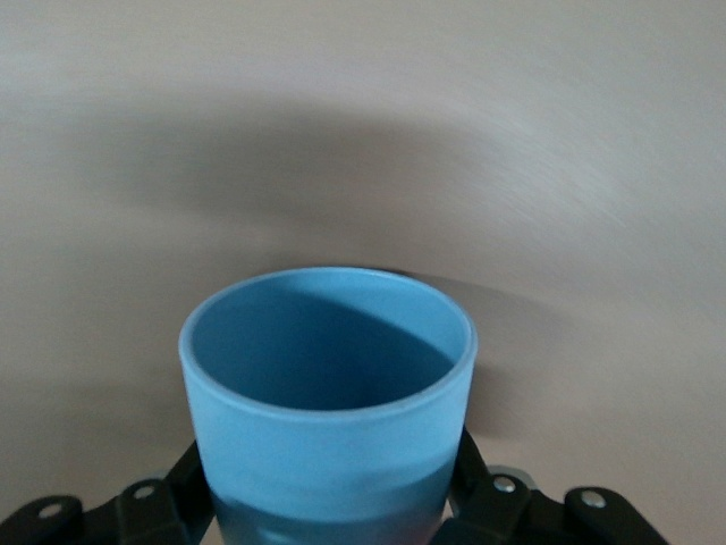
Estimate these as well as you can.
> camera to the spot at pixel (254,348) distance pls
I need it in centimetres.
13.8 centimetres
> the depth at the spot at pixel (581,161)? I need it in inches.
5.9 inches
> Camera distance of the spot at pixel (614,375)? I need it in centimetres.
16.6 centimetres
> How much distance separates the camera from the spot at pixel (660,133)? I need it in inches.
5.7 inches
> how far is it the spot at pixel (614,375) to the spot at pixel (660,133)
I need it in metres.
0.088 metres
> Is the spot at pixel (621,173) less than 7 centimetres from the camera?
no
